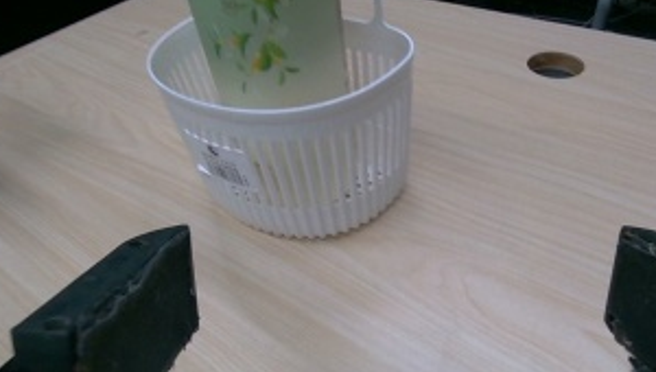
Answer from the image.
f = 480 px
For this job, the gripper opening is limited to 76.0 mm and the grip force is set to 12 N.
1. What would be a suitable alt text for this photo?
A white slotted basket holding a pale green item with a leafy print sits on a wooden table between two dark gripper fingers.
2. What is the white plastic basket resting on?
A light wood-grain tabletop
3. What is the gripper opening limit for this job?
76.0 mm
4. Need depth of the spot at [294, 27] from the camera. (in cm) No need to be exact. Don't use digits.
twenty-four centimetres
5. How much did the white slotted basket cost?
The photo doesn't show a readable price, so I can't tell.
